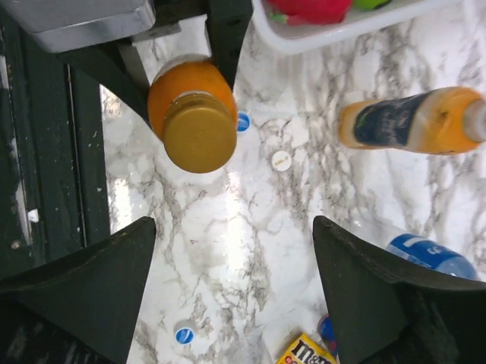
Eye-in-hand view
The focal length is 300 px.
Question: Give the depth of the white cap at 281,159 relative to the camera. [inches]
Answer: About 16 in.

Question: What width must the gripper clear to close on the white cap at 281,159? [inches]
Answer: About 1 in.

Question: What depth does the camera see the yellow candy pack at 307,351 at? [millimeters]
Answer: About 460 mm.

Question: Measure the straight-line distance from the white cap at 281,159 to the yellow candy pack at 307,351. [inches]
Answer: About 12 in.

